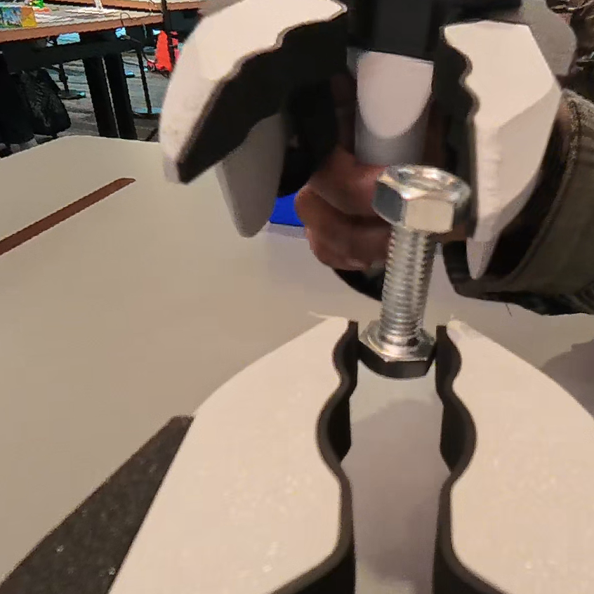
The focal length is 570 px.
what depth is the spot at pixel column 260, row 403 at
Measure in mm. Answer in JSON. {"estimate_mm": 98}
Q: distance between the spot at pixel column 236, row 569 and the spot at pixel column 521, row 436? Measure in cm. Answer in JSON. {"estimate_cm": 5}
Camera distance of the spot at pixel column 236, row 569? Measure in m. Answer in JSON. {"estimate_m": 0.07}
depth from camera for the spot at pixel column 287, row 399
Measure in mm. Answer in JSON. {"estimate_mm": 99}
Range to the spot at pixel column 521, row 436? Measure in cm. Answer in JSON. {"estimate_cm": 8}
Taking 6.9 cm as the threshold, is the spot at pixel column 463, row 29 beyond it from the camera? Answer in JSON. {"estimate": true}
